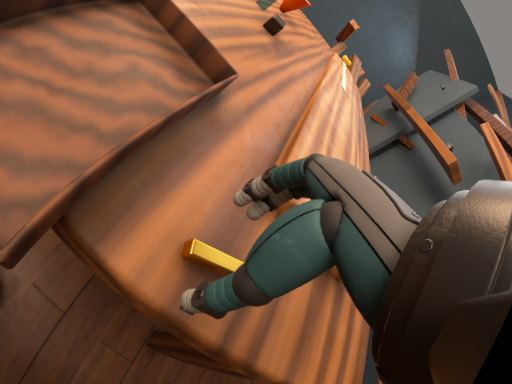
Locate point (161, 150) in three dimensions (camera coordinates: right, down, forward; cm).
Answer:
(-8.5, -3.7, 21.1)

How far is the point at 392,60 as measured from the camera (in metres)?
2.59

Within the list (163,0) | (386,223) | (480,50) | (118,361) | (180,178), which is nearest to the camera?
(386,223)

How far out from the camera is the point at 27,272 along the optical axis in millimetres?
511

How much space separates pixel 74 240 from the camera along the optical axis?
0.448 feet

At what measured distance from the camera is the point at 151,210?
0.604 feet

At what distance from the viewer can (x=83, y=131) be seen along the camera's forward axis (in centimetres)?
15.5

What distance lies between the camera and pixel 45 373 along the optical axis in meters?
0.41

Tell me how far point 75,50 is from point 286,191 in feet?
0.75

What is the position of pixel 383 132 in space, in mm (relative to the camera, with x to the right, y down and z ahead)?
(992, -463, 1739)

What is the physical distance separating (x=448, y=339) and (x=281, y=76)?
55.7 centimetres

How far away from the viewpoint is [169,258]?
0.18m

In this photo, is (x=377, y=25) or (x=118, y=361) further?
(x=377, y=25)

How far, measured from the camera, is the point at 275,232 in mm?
82

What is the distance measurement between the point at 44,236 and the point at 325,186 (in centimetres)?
88.0

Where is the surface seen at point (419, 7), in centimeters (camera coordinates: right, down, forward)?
(201.6, -227.5, 201.9)

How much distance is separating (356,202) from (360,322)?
0.40 m

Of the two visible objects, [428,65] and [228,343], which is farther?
[428,65]

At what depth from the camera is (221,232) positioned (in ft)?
0.75

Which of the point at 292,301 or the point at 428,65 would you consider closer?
the point at 292,301

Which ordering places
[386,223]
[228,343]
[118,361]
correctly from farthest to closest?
[118,361]
[228,343]
[386,223]

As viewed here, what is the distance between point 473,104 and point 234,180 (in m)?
2.11

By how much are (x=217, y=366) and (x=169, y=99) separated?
1.714 ft
